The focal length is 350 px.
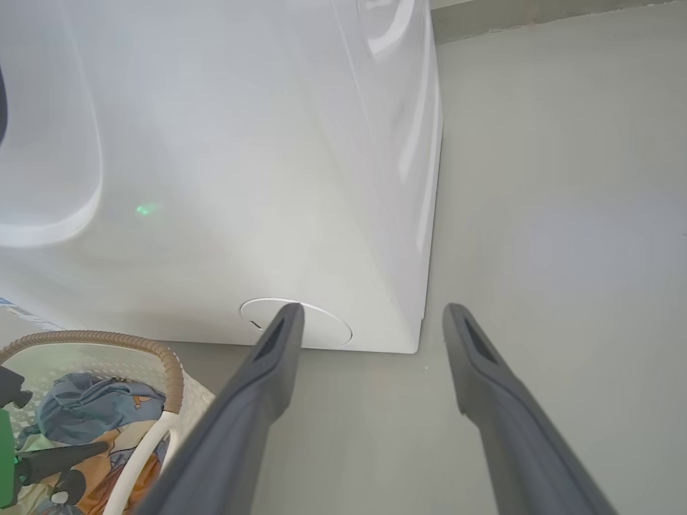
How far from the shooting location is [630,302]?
1.035 feet

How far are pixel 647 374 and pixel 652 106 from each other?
0.400 meters

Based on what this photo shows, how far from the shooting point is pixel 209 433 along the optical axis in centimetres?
6.4

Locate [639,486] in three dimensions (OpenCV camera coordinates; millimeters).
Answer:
(216, 168, 234)

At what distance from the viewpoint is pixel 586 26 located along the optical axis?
24.45 inches

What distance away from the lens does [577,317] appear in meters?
0.323

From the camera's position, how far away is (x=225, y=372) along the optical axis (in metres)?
0.410

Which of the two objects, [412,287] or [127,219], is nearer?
[127,219]

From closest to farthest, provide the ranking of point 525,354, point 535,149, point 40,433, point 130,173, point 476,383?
point 476,383 < point 130,173 < point 525,354 < point 40,433 < point 535,149

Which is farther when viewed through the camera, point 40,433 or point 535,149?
point 535,149

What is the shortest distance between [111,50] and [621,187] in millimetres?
496

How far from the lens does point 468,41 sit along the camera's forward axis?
0.730 m

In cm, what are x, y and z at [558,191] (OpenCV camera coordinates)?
(27.1, -8.3, 42.4)

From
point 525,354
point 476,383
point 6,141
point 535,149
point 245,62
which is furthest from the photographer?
point 535,149

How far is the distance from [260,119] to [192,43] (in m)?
0.035

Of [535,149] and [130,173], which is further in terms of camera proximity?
[535,149]

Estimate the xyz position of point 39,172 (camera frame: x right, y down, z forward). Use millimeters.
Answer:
(-213, -60, 249)

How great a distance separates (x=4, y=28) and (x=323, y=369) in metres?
0.350

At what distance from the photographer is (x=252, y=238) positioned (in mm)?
222

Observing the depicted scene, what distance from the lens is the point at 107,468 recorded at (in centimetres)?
34.8

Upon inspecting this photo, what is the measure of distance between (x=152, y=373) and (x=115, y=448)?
99 millimetres

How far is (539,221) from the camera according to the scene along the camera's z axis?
16.01 inches

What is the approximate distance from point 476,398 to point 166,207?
20.4 cm
